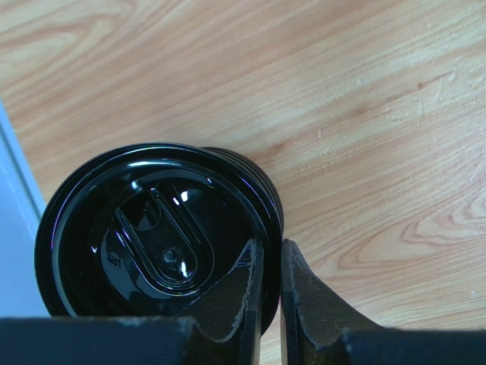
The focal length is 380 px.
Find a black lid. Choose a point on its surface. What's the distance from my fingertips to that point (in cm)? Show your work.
Where the fingertips would meet: at (273, 253), depth: about 14.9 cm
Black lid: at (158, 211), depth: about 14.8 cm
Ahead = object depth - fingertip depth = 14.8 - 14.9 = -0.1 cm
Right of the fingertips: about -4.4 cm
Down from the fingertips: about -1.6 cm
Distance = sqrt(ahead^2 + right^2 + down^2) = sqrt((-0.1)^2 + (-4.4)^2 + (-1.6)^2) = 4.7 cm
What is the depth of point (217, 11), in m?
0.237
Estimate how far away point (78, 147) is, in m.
0.262
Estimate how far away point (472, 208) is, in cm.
23.1
